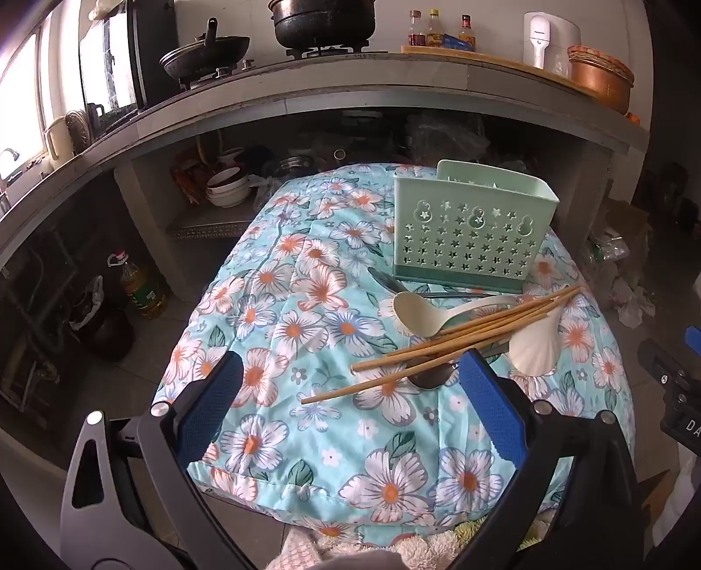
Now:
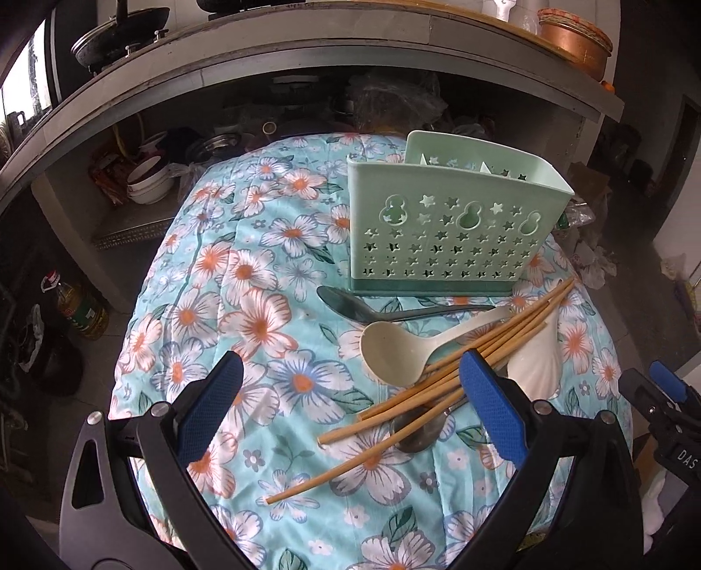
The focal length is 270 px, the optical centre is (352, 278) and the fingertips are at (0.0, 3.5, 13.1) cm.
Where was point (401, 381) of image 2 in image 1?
[420, 333]
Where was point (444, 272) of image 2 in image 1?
[463, 265]
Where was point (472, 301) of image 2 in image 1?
[486, 292]
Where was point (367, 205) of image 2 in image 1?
[404, 207]
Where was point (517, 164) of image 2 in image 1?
[521, 184]
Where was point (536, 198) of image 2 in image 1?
[527, 205]
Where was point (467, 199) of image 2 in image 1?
[473, 204]
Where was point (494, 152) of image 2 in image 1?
[504, 175]
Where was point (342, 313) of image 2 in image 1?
[384, 286]
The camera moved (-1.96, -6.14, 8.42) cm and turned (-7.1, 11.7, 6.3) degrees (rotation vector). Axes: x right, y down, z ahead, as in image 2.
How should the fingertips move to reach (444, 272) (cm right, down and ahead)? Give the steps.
Same point in image 1: (463, 265)
Lens distortion: small
Corrected for the turn = (463, 265) rotated by (7.1, -11.7, -6.3) degrees = (400, 224)
Disparity in y = 224 - 272 = -48 px
Pixels from centre = 224 - 278 = -54 px
Depth = (focal length · move down - pixels from centre · move ahead) / disparity = (270 · (-6.14) - (-54) · 8.42) / (-48) = (-1657.8 - (-454.68)) / (-48) = -1203.12 / (-48) = 25.1 cm
Right of the camera ≈ 9.0 cm
Down from the camera ≈ -0.6 cm
Offset = (right, down, depth) - fingertips = (9.0, -0.6, 25.1) - (0.0, 3.5, 13.1) = (9.0, -4.1, 12.0) cm
Between the fingers? no
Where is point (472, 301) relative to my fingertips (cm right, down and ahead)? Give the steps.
Same point in image 1: (486, 292)
Lens distortion: small
Corrected for the turn = (486, 292) rotated by (7.1, -11.7, -6.3) degrees = (422, 248)
Disparity in y = 248 - 301 = -53 px
Pixels from centre = 248 - 278 = -30 px
Depth = (focal length · move down - pixels from centre · move ahead) / disparity = (270 · (-6.14) - (-30) · 8.42) / (-53) = (-1657.8 - (-252.6)) / (-53) = -1405.2 / (-53) = 26.5 cm
Right of the camera ≈ 12.8 cm
Down from the camera ≈ 2.4 cm
Offset = (right, down, depth) - fingertips = (12.8, 2.4, 26.5) - (0.0, 3.5, 13.1) = (12.8, -1.1, 13.4) cm
Between the fingers? no
